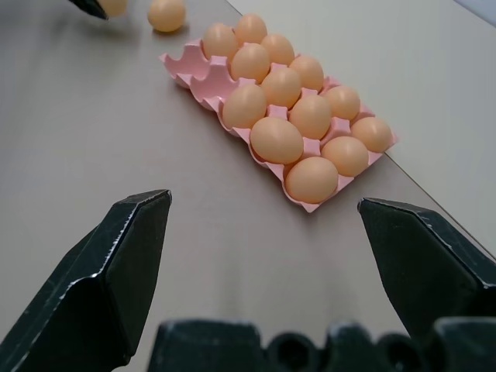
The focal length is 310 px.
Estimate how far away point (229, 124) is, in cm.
28.7
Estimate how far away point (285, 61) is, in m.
0.33
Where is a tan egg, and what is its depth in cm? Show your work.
Location: (245, 106)
Endpoints: (223, 106), (266, 106)
Size in pixels = 266 − 223 = 43 px
Real size ≈ 4.0 cm
Distance = focal length × real size / size in pixels = 310 × 4.0 / 43 = 28.8 cm
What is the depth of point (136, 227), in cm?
7.0
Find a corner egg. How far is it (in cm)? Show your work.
Location: (346, 153)
Endpoints: (332, 140), (363, 170)
Size in pixels = √((363 − 332)² + (170 − 140)²) = 43 px
Real size ≈ 3.9 cm
Distance = focal length × real size / size in pixels = 310 × 3.9 / 43 = 28.1 cm
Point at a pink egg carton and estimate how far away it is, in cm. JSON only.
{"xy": [207, 77], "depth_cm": 32.4}
